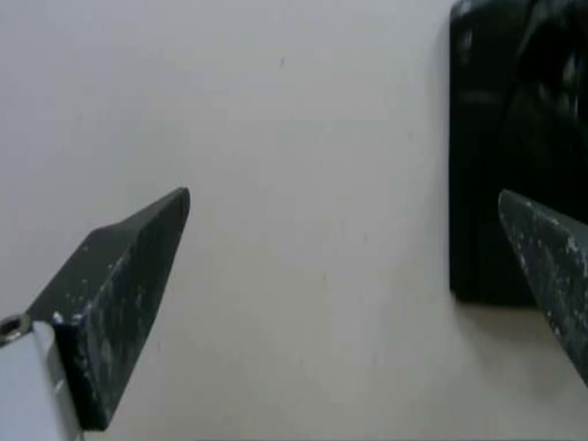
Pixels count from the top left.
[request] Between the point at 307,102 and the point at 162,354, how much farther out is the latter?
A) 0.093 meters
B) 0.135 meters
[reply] A) 0.093 meters
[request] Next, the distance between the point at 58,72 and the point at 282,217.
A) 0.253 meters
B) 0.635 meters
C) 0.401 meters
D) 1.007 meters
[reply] C) 0.401 meters
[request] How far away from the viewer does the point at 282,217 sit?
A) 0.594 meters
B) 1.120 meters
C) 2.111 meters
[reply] A) 0.594 meters
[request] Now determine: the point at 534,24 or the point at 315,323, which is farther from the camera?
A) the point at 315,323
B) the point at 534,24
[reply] A) the point at 315,323
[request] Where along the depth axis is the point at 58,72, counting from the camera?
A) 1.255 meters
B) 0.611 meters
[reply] B) 0.611 meters
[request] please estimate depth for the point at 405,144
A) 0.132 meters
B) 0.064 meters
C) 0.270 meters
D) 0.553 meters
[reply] D) 0.553 meters
